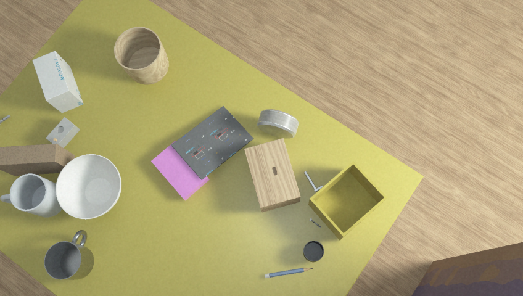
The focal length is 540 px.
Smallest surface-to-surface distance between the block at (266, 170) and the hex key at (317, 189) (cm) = 2.5
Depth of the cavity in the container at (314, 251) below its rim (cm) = 3.5
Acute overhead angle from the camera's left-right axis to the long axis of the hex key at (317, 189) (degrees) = 61
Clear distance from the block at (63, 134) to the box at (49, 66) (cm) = 2.5
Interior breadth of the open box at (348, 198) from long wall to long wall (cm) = 9.0
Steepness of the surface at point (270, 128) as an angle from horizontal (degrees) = 90
